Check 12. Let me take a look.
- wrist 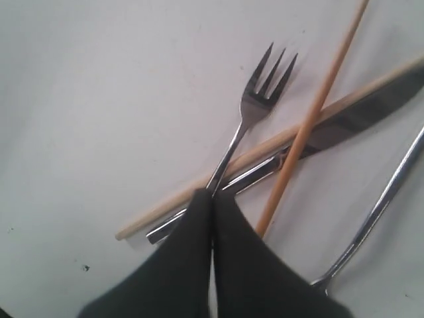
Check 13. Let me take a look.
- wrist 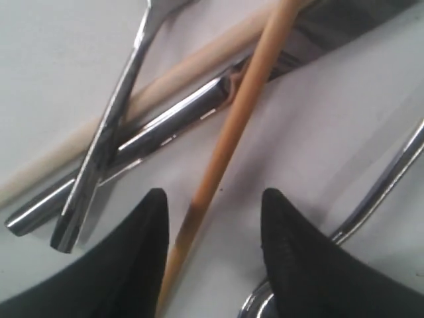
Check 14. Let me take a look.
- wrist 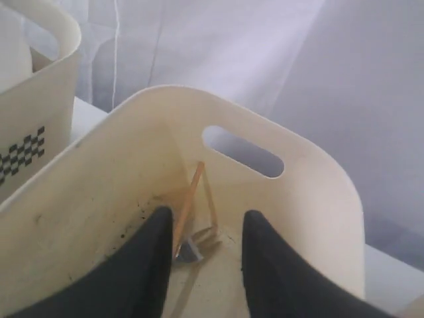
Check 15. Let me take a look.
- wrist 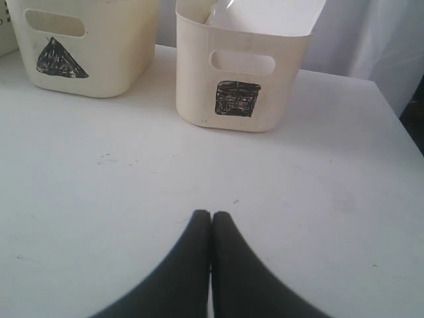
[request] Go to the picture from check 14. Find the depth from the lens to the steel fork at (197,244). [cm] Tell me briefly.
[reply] 34.1 cm from the camera.
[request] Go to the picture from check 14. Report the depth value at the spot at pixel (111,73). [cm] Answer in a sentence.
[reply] It's roughly 48.5 cm from the lens.
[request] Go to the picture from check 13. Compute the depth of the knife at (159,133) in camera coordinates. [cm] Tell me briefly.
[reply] Maybe 13.1 cm.
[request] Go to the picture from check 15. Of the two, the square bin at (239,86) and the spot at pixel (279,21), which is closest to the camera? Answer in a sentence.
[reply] It's the square bin at (239,86).
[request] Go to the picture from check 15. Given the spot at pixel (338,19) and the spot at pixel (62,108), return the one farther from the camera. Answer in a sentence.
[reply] The spot at pixel (338,19) is farther.
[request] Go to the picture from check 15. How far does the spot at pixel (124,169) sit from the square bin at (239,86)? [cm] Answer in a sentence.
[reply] The distance is about 17.7 cm.
